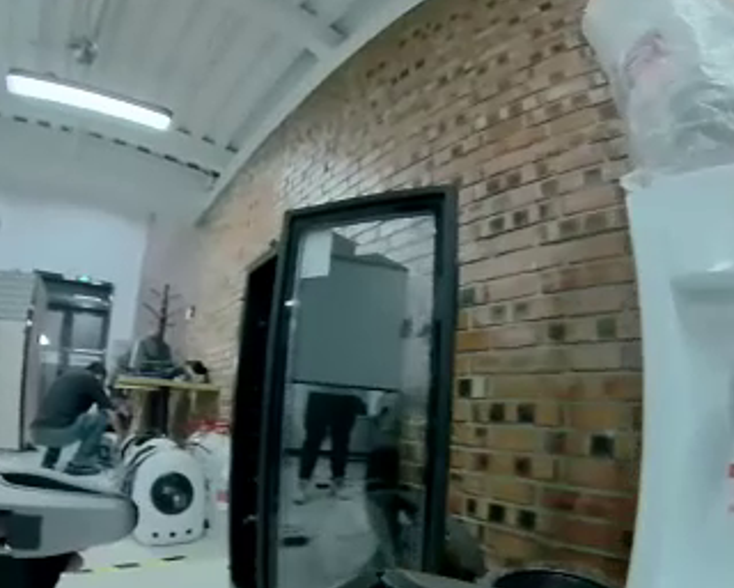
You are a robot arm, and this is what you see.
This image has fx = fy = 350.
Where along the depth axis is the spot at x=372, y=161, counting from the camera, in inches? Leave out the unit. 54.6
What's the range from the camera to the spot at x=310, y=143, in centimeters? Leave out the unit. 184.9
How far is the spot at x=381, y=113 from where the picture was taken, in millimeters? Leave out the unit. 1442
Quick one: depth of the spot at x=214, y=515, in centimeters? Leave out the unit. 124.4
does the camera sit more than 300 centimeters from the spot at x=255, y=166 no
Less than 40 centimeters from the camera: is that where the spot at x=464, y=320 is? no
